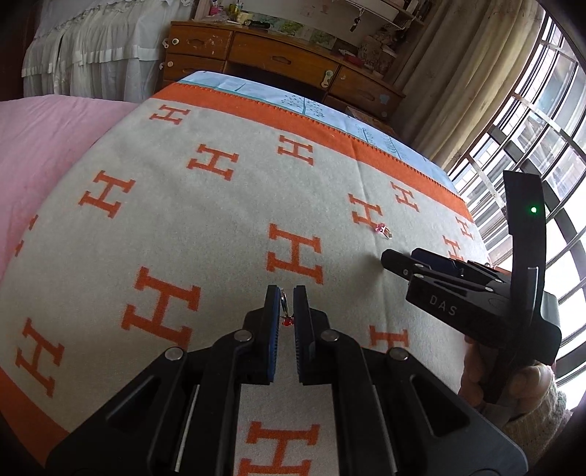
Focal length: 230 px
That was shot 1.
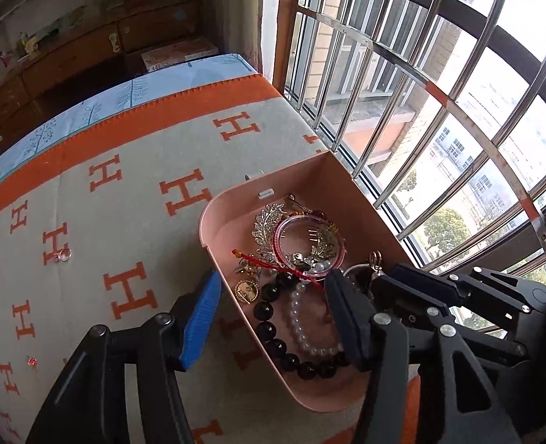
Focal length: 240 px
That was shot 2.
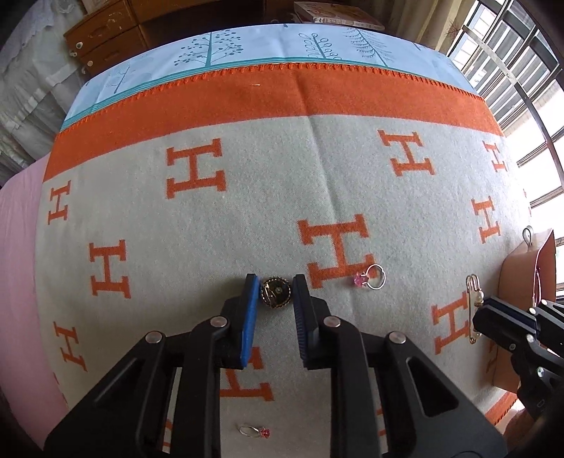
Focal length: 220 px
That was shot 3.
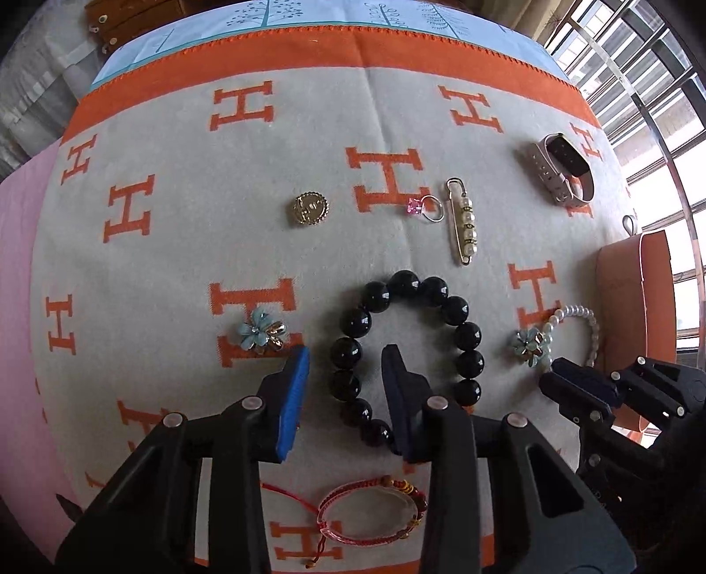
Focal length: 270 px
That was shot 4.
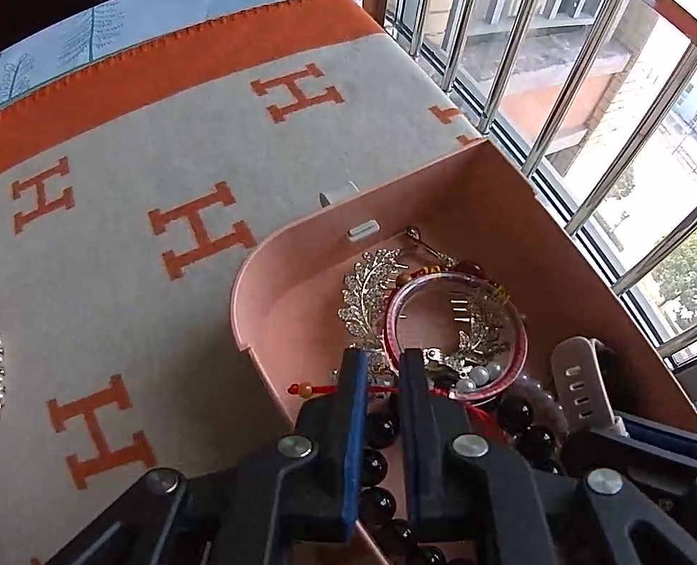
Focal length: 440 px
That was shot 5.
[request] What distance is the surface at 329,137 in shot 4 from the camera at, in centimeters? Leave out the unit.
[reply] 15.2
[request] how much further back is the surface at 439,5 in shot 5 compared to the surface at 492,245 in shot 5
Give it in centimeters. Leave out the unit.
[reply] 50.2
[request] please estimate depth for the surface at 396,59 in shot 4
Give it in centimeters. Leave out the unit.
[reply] 17.2
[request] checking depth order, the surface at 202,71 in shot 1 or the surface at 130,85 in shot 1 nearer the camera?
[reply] surface at 202,71 in shot 1
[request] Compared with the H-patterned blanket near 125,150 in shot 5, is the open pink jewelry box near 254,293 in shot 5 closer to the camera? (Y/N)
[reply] Y
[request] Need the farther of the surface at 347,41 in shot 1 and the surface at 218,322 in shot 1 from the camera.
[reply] surface at 347,41 in shot 1
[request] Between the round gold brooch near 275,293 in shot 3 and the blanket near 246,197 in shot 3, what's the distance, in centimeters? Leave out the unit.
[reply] 6.5
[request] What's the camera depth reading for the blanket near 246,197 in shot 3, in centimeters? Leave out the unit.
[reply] 14.3
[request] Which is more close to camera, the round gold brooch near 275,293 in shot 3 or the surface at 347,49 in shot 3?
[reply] round gold brooch near 275,293 in shot 3
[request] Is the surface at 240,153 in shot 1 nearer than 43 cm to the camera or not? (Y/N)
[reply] Y
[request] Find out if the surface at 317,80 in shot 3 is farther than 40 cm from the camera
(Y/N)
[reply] N
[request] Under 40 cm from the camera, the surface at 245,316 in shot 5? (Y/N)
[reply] Y
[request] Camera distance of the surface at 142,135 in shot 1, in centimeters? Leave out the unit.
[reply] 20.1
